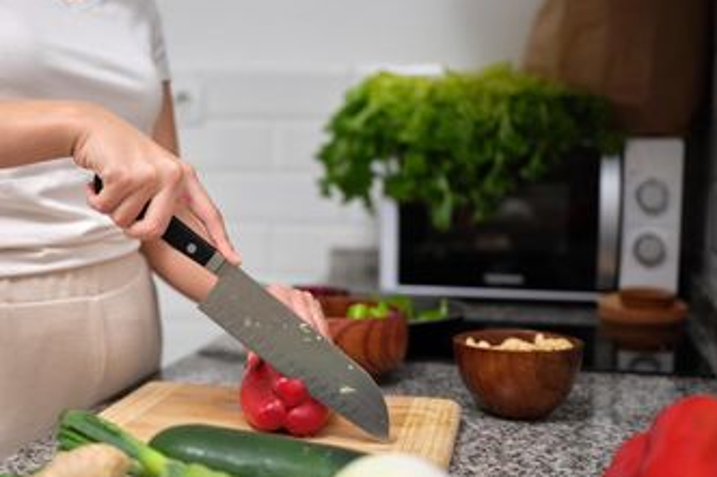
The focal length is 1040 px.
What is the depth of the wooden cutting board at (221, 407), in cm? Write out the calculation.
Edge pixels: (105, 407), (457, 441)
Real size: about 33.6 cm
Size in pixels = sqrt((457 - 105)^2 + (441 - 407)^2) = 354 px
Depth = focal length * real size / size in pixels = 1040 * 33.6 / 354 = 98.7 cm
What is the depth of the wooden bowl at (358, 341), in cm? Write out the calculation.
Edge pixels: (322, 295), (401, 366)
Real size: about 11.6 cm
Size in pixels = sqrt((401 - 322)^2 + (366 - 295)^2) = 106 px
Depth = focal length * real size / size in pixels = 1040 * 11.6 / 106 = 113.8 cm
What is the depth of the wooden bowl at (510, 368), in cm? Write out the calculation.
Edge pixels: (455, 359), (581, 359)
Real size: about 12.0 cm
Size in pixels = 581 - 455 = 126 px
Depth = focal length * real size / size in pixels = 1040 * 12.0 / 126 = 99.0 cm
